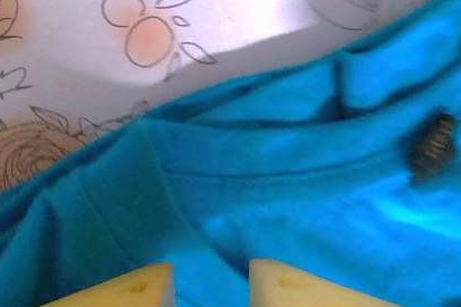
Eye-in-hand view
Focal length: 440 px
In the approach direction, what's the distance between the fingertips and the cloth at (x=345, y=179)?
Estimated 2.9 cm.

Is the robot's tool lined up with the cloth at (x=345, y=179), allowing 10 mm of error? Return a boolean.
False

